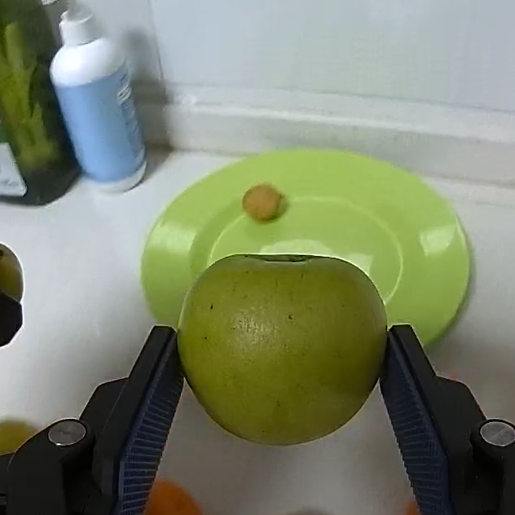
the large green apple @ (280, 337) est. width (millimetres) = 45
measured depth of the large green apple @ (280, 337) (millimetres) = 98
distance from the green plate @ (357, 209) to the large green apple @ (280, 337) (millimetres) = 285
